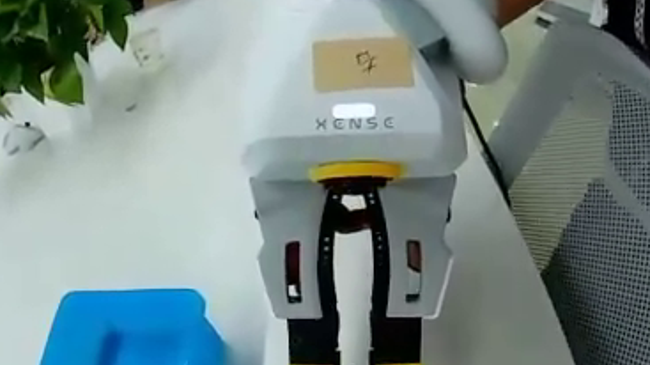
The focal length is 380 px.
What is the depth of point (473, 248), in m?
0.27
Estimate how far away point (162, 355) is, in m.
0.22
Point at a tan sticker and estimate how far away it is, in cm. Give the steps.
Pixel: (346, 62)
Edge pixels: (314, 67), (410, 60)
Size in pixels = √((410 − 314)² + (67 − 60)²) = 96 px
True size ≈ 2.4 cm
Depth = focal length × true size / size in pixels = 380 × 2.4 / 96 = 9.5 cm
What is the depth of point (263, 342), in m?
0.23
